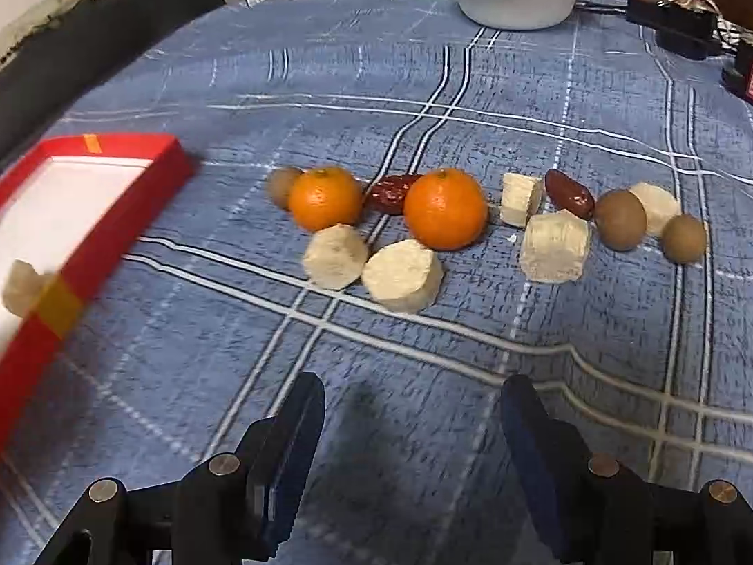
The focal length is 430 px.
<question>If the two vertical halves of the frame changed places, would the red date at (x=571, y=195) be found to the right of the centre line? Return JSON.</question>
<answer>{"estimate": "no"}</answer>
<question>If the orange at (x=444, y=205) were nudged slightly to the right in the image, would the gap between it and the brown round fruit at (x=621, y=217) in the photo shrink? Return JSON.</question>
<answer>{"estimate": "yes"}</answer>
